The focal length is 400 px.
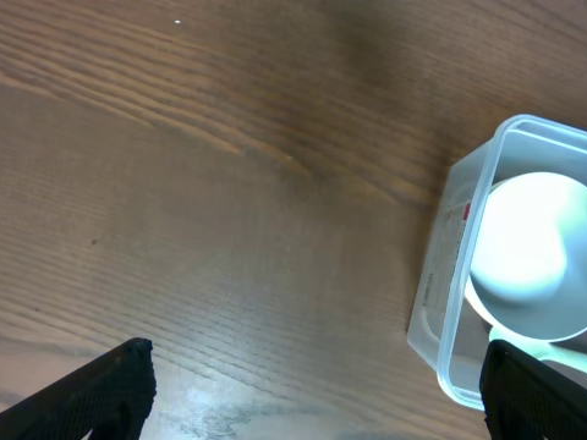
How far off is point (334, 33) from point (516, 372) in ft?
1.08

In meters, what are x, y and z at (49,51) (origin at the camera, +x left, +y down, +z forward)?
(0.199, -0.138, 0.332)

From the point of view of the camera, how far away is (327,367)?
0.32 m

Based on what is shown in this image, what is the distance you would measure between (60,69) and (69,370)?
0.793 ft

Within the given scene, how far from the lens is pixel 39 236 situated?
0.32 meters

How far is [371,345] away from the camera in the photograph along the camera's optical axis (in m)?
0.32

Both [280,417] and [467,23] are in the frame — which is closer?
[280,417]

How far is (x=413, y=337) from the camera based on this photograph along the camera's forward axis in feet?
1.04

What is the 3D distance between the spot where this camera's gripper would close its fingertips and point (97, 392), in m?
0.04

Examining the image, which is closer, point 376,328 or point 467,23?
point 376,328

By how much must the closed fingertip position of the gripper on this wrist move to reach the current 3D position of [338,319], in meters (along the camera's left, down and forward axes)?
(-0.033, 0.048, 0.230)

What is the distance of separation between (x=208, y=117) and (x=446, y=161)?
8.14 inches

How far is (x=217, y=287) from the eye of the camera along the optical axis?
32.3cm

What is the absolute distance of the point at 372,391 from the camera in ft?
1.05

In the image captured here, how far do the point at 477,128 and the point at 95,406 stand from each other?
1.157 ft

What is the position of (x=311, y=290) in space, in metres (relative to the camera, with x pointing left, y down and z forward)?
(-0.015, 0.058, 0.326)

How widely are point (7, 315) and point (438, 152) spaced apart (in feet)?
1.22

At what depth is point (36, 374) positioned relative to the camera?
1.026 ft

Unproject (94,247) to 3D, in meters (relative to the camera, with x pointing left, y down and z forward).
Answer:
(0.157, 0.022, 0.322)

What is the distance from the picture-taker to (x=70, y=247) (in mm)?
321

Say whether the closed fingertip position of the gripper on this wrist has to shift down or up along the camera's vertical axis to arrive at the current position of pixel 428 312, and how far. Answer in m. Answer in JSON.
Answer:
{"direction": "down", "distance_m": 0.038}

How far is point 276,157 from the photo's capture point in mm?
333

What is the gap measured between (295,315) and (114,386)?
0.813ft

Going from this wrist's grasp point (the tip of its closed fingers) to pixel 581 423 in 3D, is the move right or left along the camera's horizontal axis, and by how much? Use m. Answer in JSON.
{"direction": "right", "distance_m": 0.040}

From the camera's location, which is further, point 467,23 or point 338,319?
point 467,23
